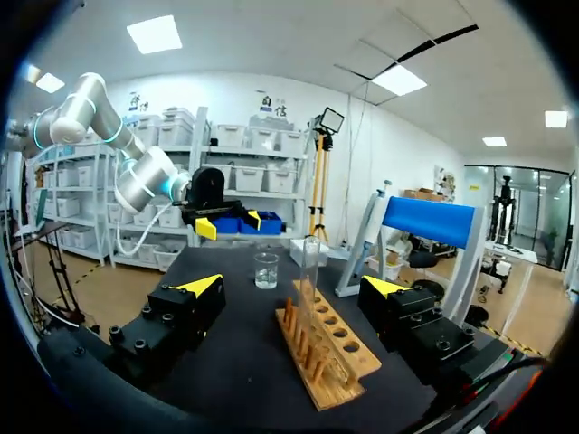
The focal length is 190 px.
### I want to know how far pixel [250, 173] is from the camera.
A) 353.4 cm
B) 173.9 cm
B) 173.9 cm

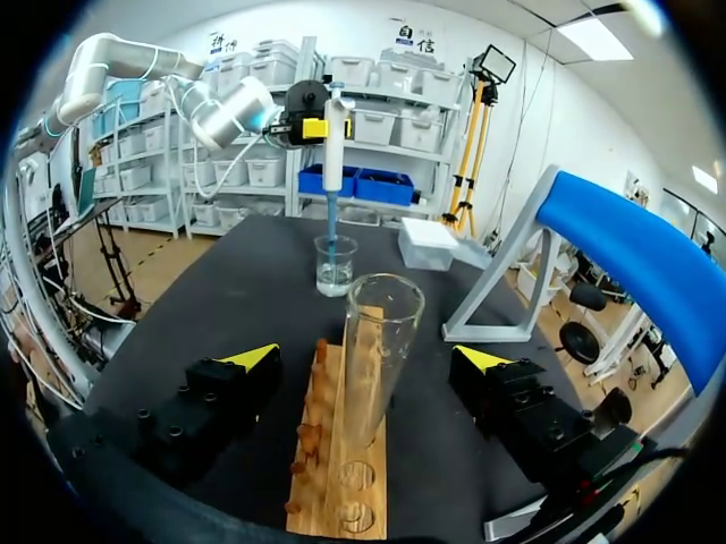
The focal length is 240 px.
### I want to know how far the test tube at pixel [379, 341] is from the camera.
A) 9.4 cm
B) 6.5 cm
B) 6.5 cm

